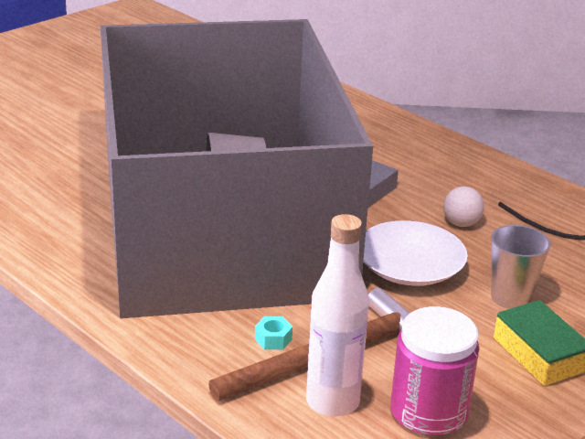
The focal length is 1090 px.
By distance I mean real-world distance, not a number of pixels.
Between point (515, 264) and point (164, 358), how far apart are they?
440 millimetres

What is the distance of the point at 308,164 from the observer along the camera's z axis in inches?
49.38

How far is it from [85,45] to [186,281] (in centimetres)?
86.9

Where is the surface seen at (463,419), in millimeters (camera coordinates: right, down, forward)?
(184, 215, 1168)

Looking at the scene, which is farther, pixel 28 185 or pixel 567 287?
pixel 28 185

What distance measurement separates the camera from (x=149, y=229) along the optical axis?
1262 mm

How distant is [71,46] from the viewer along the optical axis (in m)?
2.03

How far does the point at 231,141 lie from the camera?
156.3 centimetres

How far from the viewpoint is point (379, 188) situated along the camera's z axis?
1575mm

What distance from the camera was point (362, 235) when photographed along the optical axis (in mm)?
1321

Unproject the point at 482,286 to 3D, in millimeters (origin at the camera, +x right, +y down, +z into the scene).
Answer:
(246, 87, 1409)

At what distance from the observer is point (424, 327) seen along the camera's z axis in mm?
1137

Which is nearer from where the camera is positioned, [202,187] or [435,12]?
[202,187]

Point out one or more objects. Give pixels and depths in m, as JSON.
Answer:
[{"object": "jar", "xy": [434, 370], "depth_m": 1.113}, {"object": "cup", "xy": [516, 269], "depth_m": 1.328}]

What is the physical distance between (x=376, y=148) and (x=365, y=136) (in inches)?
17.78

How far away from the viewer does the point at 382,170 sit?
1.60 meters

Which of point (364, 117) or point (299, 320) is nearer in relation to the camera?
point (299, 320)

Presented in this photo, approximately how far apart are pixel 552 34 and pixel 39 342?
82.61 inches
